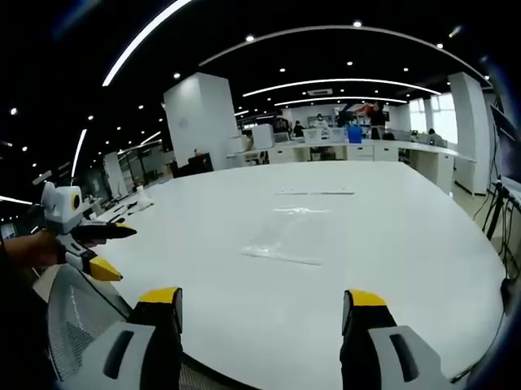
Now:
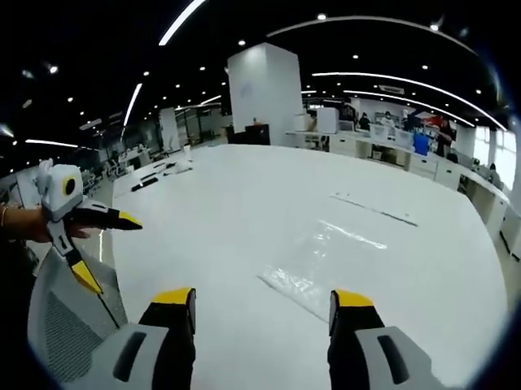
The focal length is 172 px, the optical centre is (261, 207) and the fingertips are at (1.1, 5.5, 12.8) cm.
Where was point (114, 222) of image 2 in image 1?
[113, 232]
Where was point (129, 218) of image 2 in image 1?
[125, 226]
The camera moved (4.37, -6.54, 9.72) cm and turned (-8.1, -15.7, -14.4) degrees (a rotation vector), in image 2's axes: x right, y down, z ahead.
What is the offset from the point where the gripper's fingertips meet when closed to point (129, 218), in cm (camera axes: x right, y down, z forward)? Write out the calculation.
Match in image 1: (125, 226)
Lens distortion: significant, but it mostly cancels in the depth
With the camera's turn undone = (125, 226) rotated by (8.1, 15.7, 14.4) degrees = (191, 177)
Disparity in x = 191 - 129 = 62 px
Pixels from centre = 191 - 261 = -70 px
Depth = (focal length * move right - pixels from centre * move ahead) / disparity = (172 * 4.37 - (-70) * 9.72) / 62 = (751.64 - (-680.4)) / 62 = 1432.04 / 62 = 23.1 cm
Right of the camera ~ -22.7 cm
Down from the camera ~ 1.9 cm
Offset = (right, down, depth) - fingertips = (-22.7, 1.9, 23.1) - (1.1, 5.5, 12.8) = (-23.8, -3.6, 10.3) cm
Between the fingers? no
